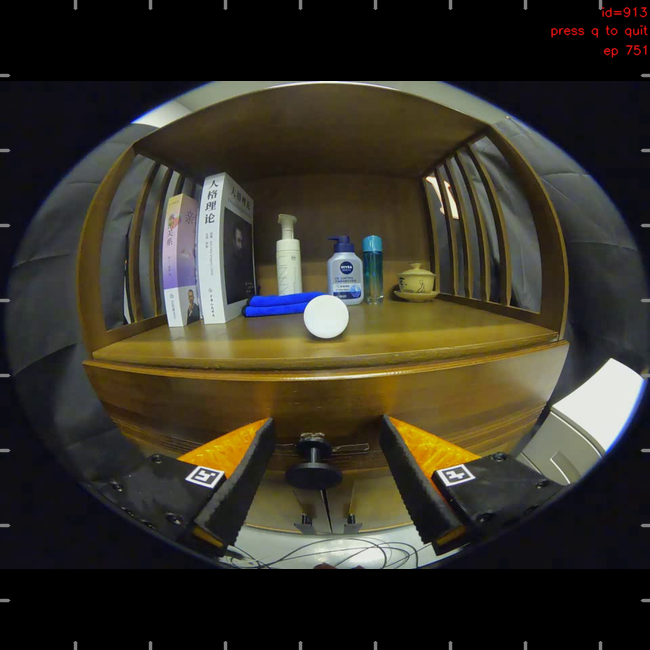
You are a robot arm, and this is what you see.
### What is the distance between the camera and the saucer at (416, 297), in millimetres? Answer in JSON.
{"result_mm": 381}

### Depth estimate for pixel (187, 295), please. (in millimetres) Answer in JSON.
{"result_mm": 286}

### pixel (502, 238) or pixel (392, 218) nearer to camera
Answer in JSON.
{"result": "pixel (502, 238)"}

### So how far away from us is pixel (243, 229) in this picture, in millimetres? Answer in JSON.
{"result_mm": 347}

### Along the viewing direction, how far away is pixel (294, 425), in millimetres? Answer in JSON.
{"result_mm": 135}

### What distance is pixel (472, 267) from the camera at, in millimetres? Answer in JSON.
{"result_mm": 314}

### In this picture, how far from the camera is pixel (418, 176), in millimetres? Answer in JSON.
{"result_mm": 402}

